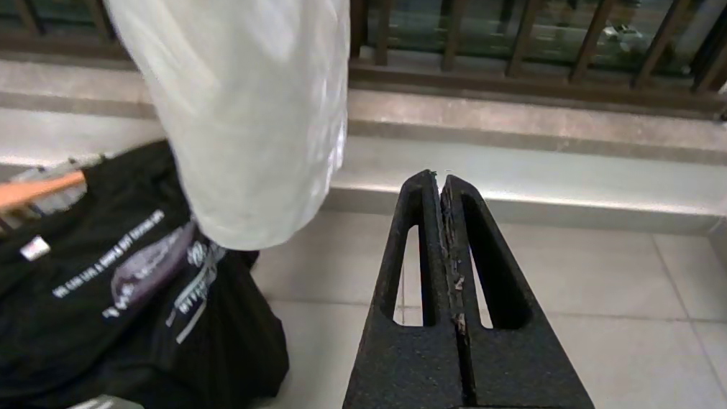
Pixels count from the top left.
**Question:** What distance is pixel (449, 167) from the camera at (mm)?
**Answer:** 960 millimeters

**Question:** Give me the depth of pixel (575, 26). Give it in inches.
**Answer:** 33 inches

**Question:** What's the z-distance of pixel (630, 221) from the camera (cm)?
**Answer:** 101 centimeters

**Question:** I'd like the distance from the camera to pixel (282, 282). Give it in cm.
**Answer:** 94 centimeters

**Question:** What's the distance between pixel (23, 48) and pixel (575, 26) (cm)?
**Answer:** 102 centimeters

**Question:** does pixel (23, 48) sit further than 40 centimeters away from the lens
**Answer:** yep

